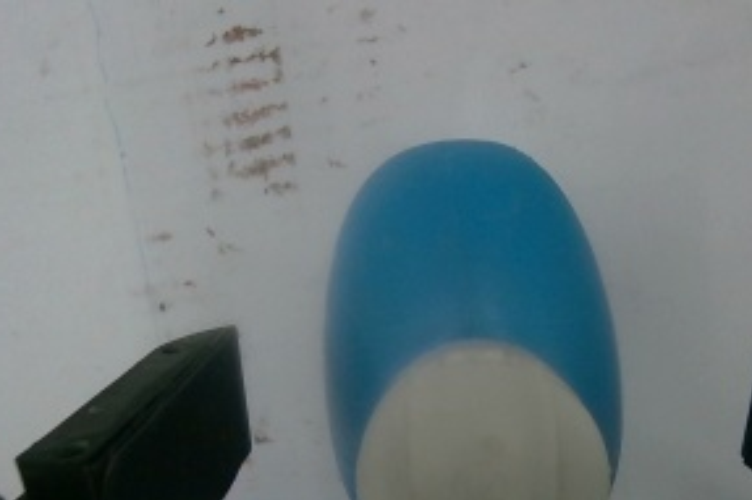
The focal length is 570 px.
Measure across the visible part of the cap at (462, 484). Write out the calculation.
Real size: about 3.2 cm
Edge pixels: (357, 484), (609, 484)
Size in the image = 609 - 357 = 252 px
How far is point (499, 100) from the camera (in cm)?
24.1
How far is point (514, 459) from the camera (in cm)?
6.5
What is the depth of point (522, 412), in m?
0.068
